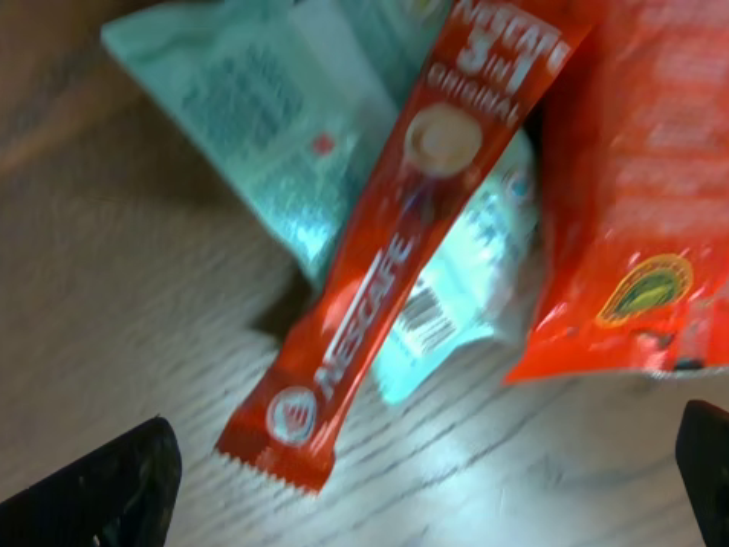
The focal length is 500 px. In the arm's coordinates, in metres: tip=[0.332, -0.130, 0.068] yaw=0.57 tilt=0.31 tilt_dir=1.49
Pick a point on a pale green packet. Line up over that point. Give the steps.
Pale green packet: pixel (259, 71)
Where the gripper would land: (379, 351)
Error right in the picture ≈ -0.031 m
Error up in the picture ≈ 0.078 m
Picture right, in the arm's axes = (cos(yaw), sin(yaw)) = (cos(0.57), sin(0.57)) = (0.842, 0.540)
Picture up, in the arm's axes = (-sin(yaw), cos(yaw)) = (-0.540, 0.842)
Move = error right × picture right + error up × picture up = -0.031 × (0.842, 0.540) + 0.078 × (-0.540, 0.842) = (-0.068, 0.049) m
Target = tip + move = (0.332, -0.130) + (-0.068, 0.049) = (0.264, -0.081) m
Distance to move = √((-0.068)² + 0.049²) = 0.084 m
Lined up to begin with (within 0.02 m)? 0.084 ≥ 0.02, so no
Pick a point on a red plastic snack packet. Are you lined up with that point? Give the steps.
Red plastic snack packet: pixel (693, 100)
Where the gripper would land: (379, 351)
Error right in the picture ≈ 0.080 m
Error up in the picture ≈ 0.072 m
Picture right, in the arm's axes = (cos(yaw), sin(yaw)) = (cos(0.57), sin(0.57)) = (0.842, 0.540)
Picture up, in the arm's axes = (-sin(yaw), cos(yaw)) = (-0.540, 0.842)
Move = error right × picture right + error up × picture up = 0.080 × (0.842, 0.540) + 0.072 × (-0.540, 0.842) = (0.028, 0.104) m
Target = tip + move = (0.332, -0.130) + (0.028, 0.104) = (0.360, -0.026) m
Distance to move = √(0.028² + 0.104²) = 0.108 m
Lined up (within 0.02 m)? 0.108 ≥ 0.02, so no
